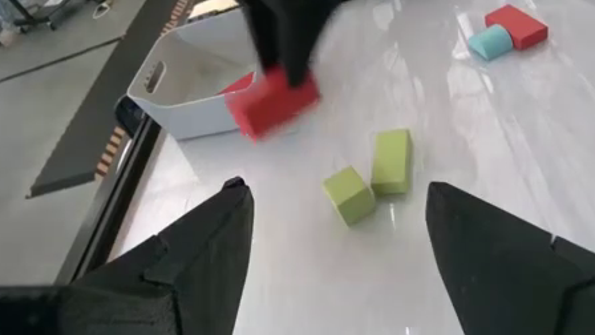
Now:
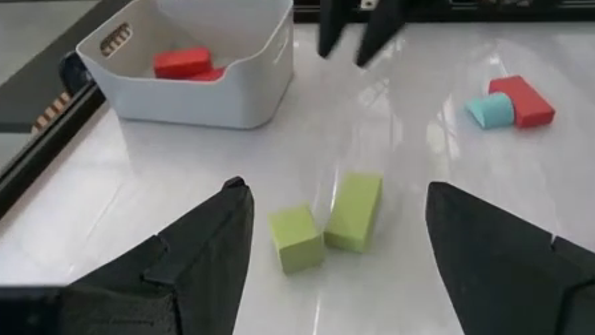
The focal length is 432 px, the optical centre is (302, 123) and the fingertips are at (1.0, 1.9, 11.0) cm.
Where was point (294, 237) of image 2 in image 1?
[346, 195]
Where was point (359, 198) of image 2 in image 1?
[392, 152]
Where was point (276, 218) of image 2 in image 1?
[329, 183]
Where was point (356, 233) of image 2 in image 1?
[397, 178]
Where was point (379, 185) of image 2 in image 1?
[407, 136]
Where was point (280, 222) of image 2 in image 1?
[333, 185]
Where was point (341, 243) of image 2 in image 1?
[387, 189]
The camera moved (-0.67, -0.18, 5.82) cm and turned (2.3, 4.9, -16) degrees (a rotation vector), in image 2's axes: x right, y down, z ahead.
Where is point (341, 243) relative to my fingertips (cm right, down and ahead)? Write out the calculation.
Same point in image 1: (387, 189)
Lens distortion: small
With the camera's turn undone = (387, 189) rotated by (-2.3, -4.9, 16) degrees = (326, 222)
Disparity in y = 222 - 243 = -21 px
Pixels from centre = 222 - 123 = 99 px
Depth = (focal length * move down - pixels from centre * move ahead) / disparity = (432 * (-0.18) - 99 * 5.82) / (-21) = (-77.76 - 576.18) / (-21) = -653.94 / (-21) = 31.1 cm
Right of the camera = (x - centre x) * depth / focal length = (341 - 302) * 31.1 / 432 = 2.8 cm
Down from the camera = (y - centre y) * depth / focal length = (243 - 123) * 31.1 / 432 = 8.6 cm
Offset = (right, down, depth) - fingertips = (2.8, 8.6, 31.1) - (1.0, 1.9, 11.0) = (1.8, 6.7, 20.1) cm
Between the fingers? no
